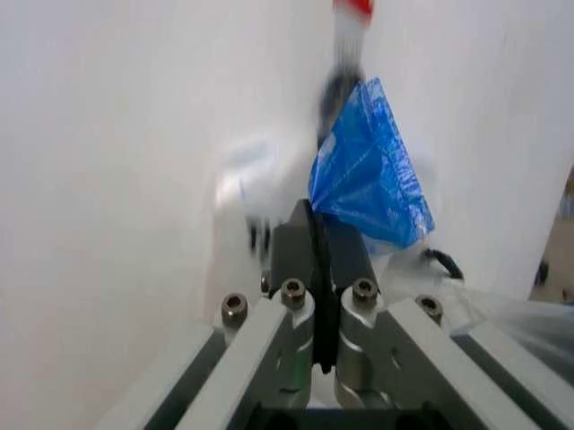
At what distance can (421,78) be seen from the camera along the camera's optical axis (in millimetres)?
417

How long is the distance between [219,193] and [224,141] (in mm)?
50

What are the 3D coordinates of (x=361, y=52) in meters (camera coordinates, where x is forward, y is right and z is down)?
(0.383, 0.101, -0.162)

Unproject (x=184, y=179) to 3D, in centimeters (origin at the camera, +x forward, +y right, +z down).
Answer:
(35.9, -12.5, -3.3)

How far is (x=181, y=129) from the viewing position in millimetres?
344

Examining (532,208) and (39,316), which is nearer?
(39,316)

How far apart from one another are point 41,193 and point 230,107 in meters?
0.22

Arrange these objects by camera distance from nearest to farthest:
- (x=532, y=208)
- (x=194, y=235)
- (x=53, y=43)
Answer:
(x=53, y=43), (x=194, y=235), (x=532, y=208)

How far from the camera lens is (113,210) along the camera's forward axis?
1.129 ft

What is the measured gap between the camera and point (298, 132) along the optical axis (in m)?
0.38

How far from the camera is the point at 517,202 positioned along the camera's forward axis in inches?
21.35

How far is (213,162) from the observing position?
0.36 m

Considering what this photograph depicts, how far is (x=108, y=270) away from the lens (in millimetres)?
359

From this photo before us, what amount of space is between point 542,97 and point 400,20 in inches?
12.08

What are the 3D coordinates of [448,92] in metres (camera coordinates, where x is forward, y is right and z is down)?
(0.437, 0.247, -0.139)

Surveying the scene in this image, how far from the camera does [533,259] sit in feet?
1.96

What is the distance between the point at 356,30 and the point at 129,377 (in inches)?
18.42

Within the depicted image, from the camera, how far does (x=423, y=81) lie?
420mm

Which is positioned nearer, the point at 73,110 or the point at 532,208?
the point at 73,110

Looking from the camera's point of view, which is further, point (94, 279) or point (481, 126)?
point (481, 126)

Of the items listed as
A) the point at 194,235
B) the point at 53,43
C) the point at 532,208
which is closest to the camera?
the point at 53,43

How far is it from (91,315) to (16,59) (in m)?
0.23

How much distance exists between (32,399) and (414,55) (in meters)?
0.62
